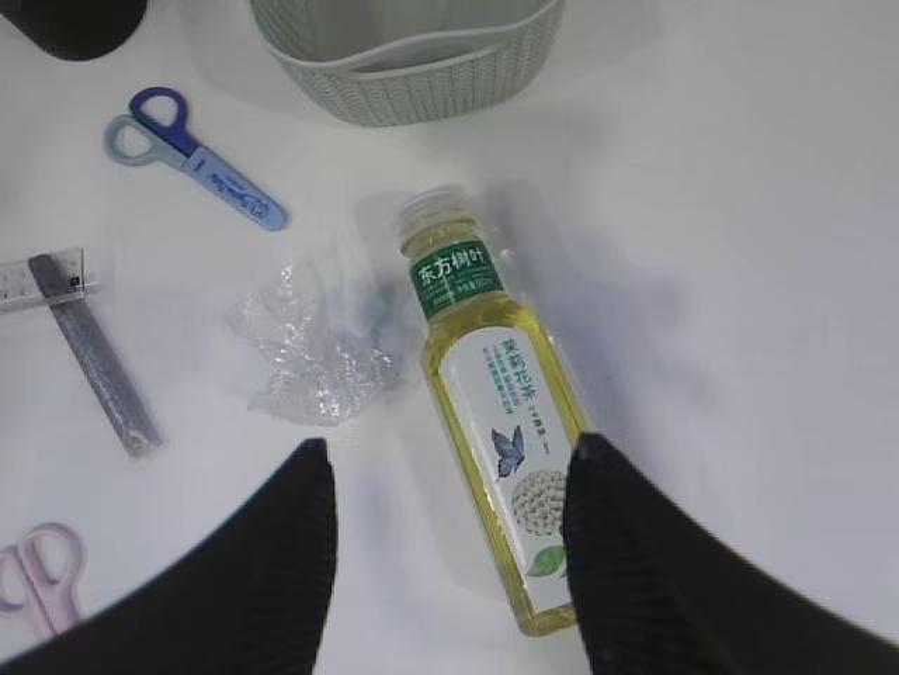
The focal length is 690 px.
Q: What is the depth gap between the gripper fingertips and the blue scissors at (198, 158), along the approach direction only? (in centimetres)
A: 30.1 cm
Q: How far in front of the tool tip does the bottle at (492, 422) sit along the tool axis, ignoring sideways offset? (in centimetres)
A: 15.0 cm
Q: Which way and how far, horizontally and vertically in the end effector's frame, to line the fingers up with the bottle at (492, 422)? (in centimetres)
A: Right 2.3 cm, down 9.3 cm
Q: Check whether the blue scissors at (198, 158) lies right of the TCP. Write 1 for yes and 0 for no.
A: 0
